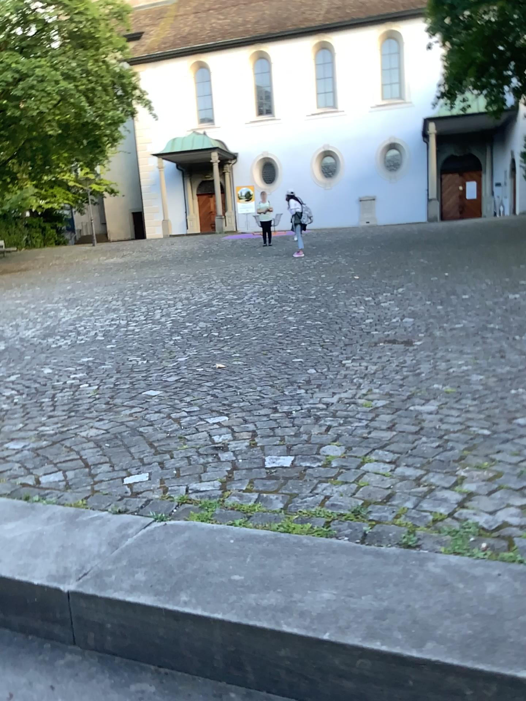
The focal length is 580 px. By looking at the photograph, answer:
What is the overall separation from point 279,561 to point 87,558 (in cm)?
47

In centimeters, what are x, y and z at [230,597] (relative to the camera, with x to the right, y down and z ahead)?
(-7, 52, 119)

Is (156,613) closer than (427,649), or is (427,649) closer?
(427,649)

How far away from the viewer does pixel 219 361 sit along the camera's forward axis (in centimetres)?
394

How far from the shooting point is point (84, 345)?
4.88 meters

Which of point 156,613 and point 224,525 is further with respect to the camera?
point 224,525

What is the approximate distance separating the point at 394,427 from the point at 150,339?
3.03 meters

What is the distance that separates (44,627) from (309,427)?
4.24 ft

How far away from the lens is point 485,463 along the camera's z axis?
180 cm

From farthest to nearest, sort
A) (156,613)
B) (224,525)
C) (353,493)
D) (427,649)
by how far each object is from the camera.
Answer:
1. (353,493)
2. (224,525)
3. (156,613)
4. (427,649)

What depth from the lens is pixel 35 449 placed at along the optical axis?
240 cm

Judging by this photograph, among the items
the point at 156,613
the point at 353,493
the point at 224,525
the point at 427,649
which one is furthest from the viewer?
the point at 353,493

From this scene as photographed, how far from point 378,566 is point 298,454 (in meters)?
0.81

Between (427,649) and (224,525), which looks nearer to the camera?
(427,649)

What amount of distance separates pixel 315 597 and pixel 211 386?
2146 mm

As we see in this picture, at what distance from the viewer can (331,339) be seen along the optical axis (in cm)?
442

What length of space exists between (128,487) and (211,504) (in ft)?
1.08

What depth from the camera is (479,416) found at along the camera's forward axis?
2.30 meters

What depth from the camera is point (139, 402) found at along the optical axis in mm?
3010

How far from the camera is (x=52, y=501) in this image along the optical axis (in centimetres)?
181

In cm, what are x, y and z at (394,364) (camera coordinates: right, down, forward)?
(79, 13, 347)

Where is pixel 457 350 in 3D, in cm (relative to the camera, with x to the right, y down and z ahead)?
(124, 5, 367)

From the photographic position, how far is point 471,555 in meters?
1.27
